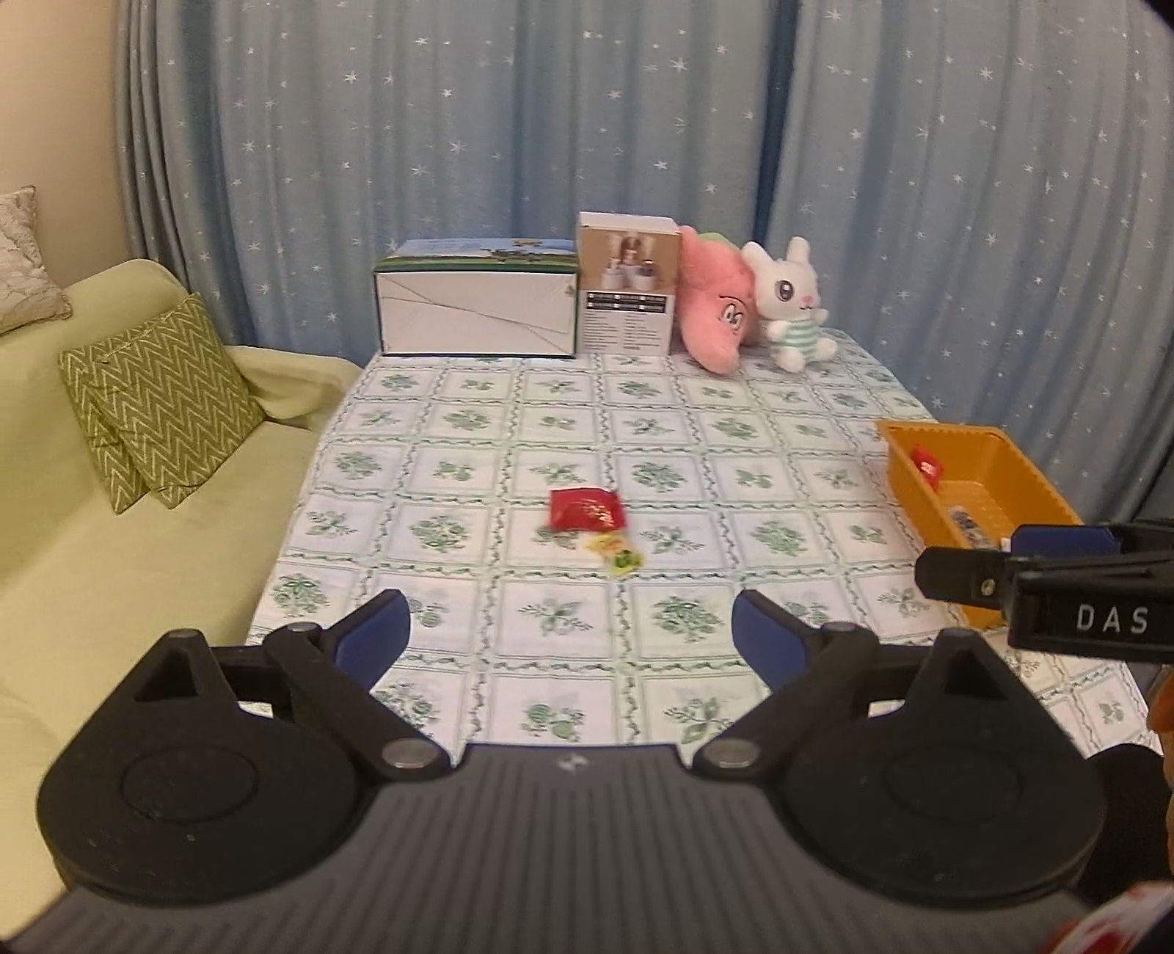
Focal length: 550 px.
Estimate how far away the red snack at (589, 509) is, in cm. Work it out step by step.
Real size ≈ 6.2 cm
Edge pixels: (549, 509), (622, 509)
Size in the image = 622 - 549 = 73 px
Depth = focal length × real size / size in the image = 550 × 6.2 / 73 = 46.7 cm
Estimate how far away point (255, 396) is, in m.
1.175
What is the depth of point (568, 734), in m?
0.320
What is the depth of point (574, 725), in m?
0.326
